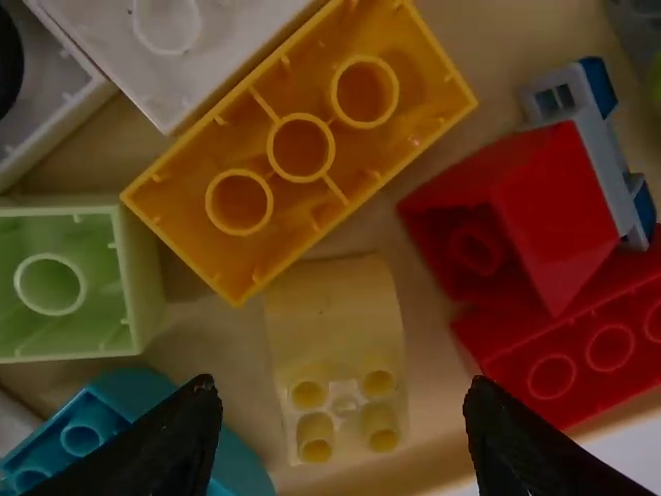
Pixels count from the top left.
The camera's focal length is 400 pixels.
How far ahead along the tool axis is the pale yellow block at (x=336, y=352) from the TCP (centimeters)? 0.6 centimetres
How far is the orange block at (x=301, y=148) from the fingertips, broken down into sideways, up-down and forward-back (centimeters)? Left: 0.8 centimetres; up: 5.5 centimetres; forward: 1.5 centimetres
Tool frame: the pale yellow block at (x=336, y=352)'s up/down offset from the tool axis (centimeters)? Up: 0.9 centimetres
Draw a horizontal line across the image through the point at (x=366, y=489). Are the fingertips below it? No
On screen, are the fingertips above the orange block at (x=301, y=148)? No
